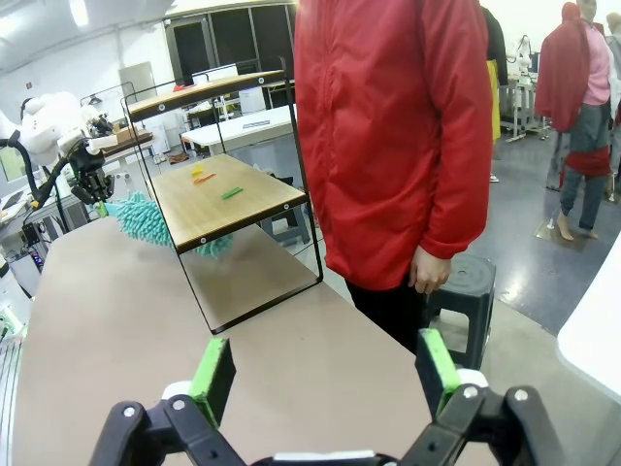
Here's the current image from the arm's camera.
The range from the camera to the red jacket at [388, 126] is twenty inches.
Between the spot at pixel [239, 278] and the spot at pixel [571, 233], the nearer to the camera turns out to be the spot at pixel [239, 278].
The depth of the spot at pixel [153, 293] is twenty-five inches.
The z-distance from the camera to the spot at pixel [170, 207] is twenty-two inches.
